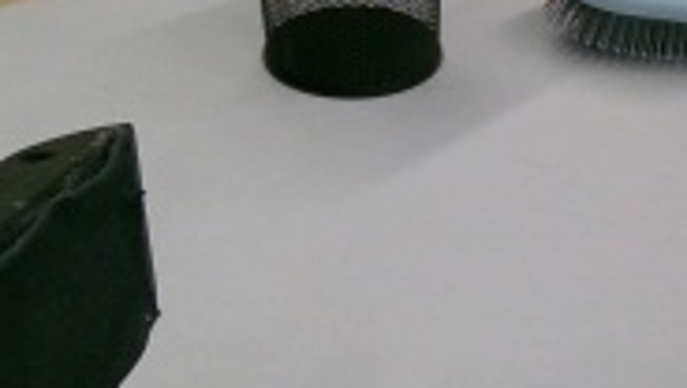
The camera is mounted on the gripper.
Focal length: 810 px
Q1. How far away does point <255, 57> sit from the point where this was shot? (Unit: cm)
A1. 39.0 cm

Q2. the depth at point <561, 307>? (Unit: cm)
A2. 24.9 cm

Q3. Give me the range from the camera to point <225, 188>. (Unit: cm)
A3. 30.7 cm

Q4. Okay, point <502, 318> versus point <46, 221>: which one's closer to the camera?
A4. point <46, 221>

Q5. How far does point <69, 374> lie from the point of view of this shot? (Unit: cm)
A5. 8.1 cm

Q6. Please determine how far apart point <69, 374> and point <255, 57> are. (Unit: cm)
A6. 31.9 cm

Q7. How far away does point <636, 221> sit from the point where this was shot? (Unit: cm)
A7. 28.0 cm

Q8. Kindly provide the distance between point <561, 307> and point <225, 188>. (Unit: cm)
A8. 13.0 cm

